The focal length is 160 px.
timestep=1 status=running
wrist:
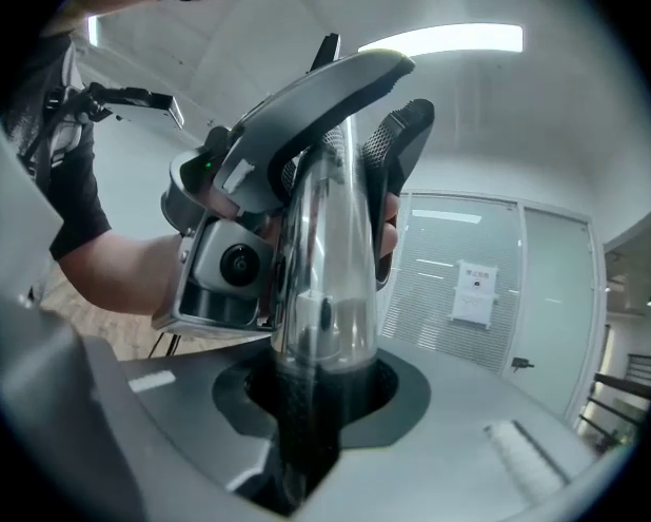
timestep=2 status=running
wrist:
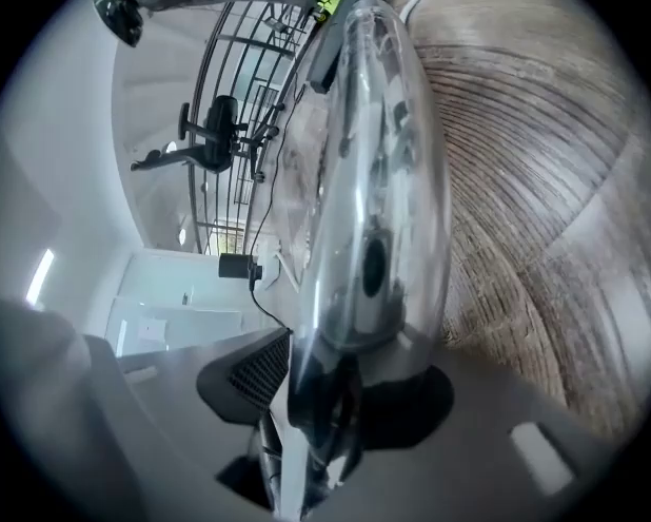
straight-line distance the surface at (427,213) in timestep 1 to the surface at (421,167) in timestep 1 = 0.6 m
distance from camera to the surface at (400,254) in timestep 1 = 1.3 m
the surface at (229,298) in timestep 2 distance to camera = 2.5 m
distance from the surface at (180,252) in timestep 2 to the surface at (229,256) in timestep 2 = 2.3 m
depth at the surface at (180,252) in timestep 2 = 2.4 m
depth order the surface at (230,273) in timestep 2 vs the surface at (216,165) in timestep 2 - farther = The surface at (230,273) in timestep 2
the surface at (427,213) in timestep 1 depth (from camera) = 1.3 m
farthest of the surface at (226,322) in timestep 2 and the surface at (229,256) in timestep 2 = The surface at (226,322) in timestep 2
